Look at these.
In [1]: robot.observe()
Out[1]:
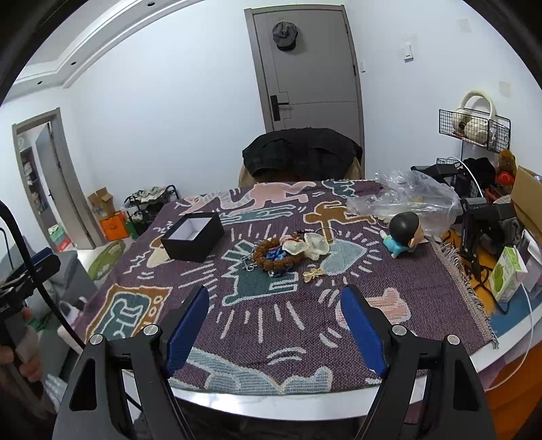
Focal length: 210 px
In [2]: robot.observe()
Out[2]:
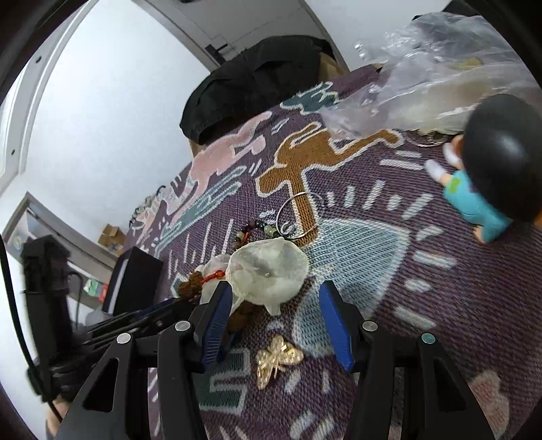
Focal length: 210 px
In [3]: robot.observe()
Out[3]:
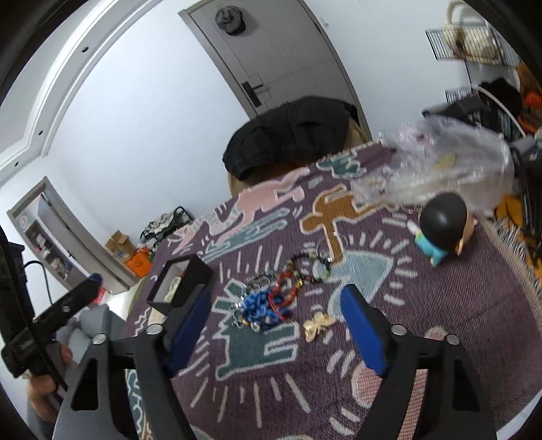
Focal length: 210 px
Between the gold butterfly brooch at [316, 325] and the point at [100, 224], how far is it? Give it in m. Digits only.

2.96

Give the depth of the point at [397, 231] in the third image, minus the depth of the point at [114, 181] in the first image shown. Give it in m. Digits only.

-1.65

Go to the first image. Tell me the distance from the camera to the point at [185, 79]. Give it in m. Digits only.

1.38

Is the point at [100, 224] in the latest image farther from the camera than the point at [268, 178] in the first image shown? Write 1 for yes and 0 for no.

1

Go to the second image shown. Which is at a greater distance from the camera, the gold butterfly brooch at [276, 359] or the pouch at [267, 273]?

pouch

